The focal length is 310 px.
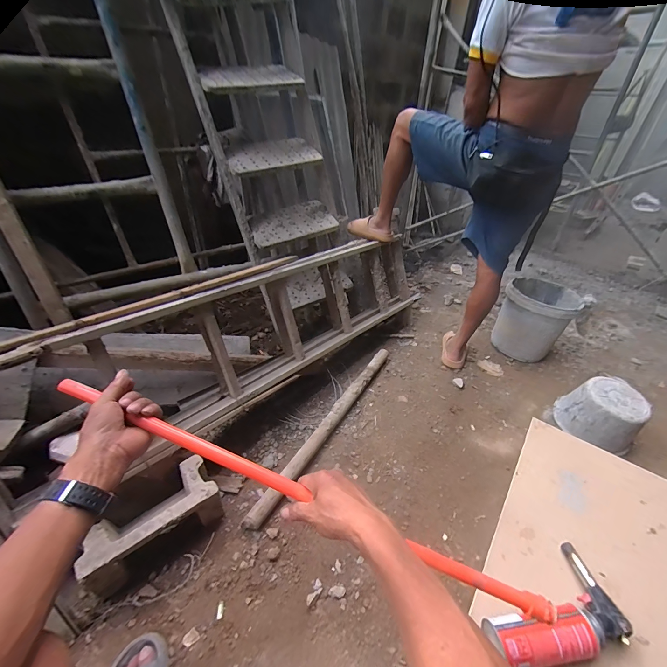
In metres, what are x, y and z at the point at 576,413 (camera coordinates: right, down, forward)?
(0.866, 0.287, 1.107)

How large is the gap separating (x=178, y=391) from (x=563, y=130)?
1510mm

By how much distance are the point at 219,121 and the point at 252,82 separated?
0.197 metres

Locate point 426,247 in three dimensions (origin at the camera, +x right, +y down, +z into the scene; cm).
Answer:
(75.4, -70.1, 254.0)

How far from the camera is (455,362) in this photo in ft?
4.602

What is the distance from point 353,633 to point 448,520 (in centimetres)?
36.8

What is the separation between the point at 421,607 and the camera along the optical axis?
29.9 centimetres

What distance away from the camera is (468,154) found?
100.4 cm

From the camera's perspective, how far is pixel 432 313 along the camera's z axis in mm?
1788

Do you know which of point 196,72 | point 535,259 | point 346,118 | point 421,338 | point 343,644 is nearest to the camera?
point 343,644

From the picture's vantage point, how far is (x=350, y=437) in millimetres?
1117

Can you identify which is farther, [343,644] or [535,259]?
[535,259]

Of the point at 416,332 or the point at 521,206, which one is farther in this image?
the point at 416,332

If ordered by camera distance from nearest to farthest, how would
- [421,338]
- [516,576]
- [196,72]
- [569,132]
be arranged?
[516,576], [569,132], [196,72], [421,338]

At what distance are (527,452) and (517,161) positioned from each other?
87.2cm

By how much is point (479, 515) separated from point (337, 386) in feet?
2.114

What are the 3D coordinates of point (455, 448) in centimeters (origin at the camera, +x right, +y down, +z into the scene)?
(42.1, 39.8, 108.2)

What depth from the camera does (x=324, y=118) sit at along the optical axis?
189.5cm

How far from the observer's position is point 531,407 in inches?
48.45

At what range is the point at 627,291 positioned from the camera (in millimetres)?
2095

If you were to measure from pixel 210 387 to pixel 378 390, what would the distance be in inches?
25.66

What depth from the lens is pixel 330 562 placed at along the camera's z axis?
31.77 inches
